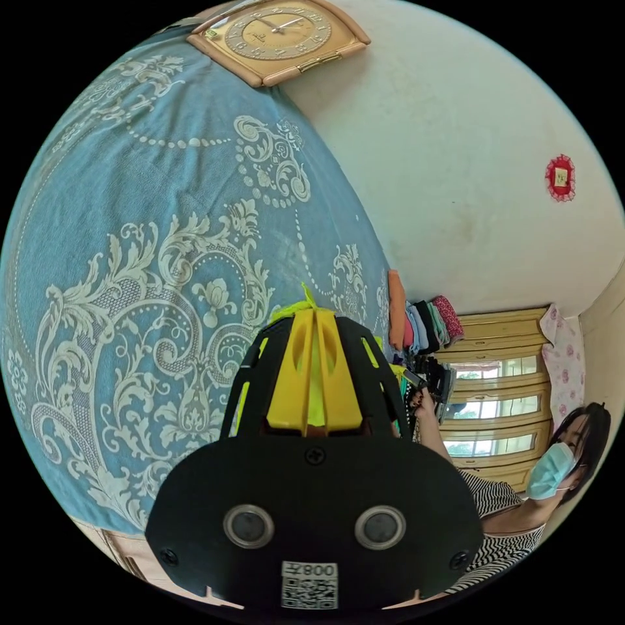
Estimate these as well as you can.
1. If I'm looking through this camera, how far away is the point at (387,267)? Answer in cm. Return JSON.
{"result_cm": 132.5}
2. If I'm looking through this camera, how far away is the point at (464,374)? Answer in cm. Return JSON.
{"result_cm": 177.1}
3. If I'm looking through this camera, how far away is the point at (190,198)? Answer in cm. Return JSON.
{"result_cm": 22.6}
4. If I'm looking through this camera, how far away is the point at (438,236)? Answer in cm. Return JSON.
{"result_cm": 104.3}
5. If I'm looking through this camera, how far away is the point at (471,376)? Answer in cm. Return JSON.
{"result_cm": 170.7}
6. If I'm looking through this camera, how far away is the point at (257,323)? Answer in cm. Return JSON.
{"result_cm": 34.8}
